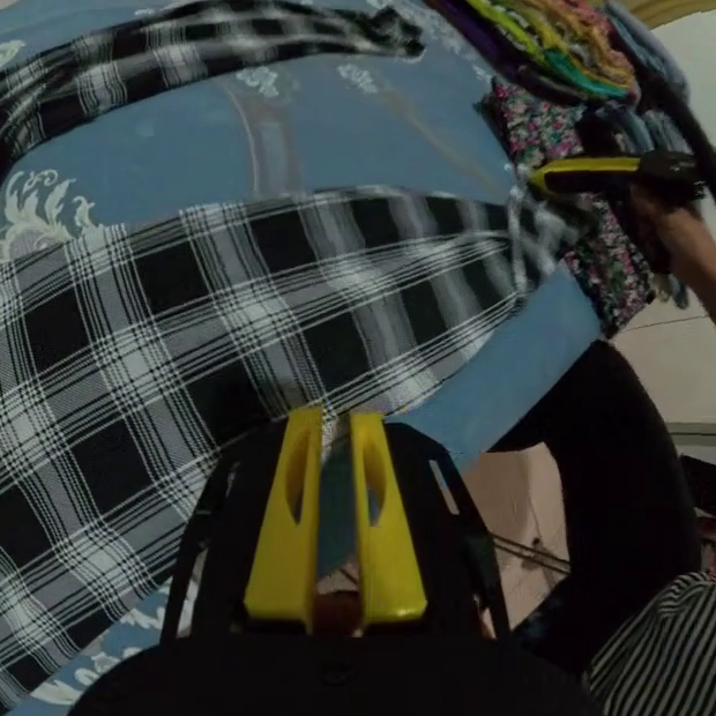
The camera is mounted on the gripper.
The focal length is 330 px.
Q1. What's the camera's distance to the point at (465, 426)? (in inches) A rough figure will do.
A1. 12 in

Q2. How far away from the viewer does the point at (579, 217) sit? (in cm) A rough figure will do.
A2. 44 cm

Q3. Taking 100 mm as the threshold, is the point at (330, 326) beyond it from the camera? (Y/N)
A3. Y

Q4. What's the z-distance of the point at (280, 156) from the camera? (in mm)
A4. 266 mm

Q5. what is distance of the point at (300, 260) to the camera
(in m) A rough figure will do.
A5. 0.25 m

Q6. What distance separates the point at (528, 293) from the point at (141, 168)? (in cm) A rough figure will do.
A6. 41 cm

